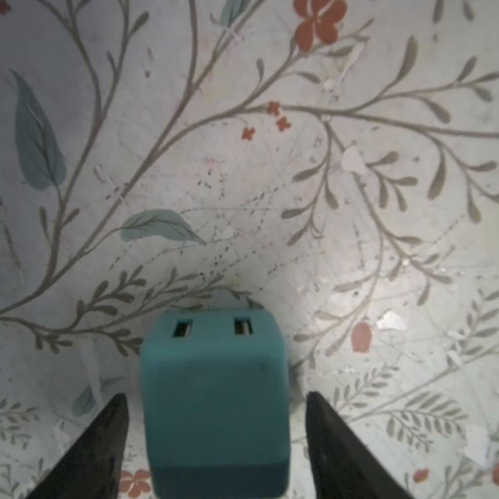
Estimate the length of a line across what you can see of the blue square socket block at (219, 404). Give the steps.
True size ≈ 3.8 cm
Endpoints: (144, 408), (287, 402)
Apparent size = √((287 - 144)² + (408 - 402)²) = 143 px
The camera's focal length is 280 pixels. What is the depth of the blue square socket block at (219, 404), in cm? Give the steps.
Distance from the camera = focal length · true size / apparent size = 280 · 3.8 / 143 = 7.4 cm
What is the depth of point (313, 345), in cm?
9.8
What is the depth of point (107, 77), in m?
0.08
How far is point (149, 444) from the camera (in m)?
0.08
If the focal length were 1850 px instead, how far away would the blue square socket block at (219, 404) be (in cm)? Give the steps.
Distance from the camera = focal length · true size / apparent size = 1850 · 3.8 / 143 = 49.2 cm
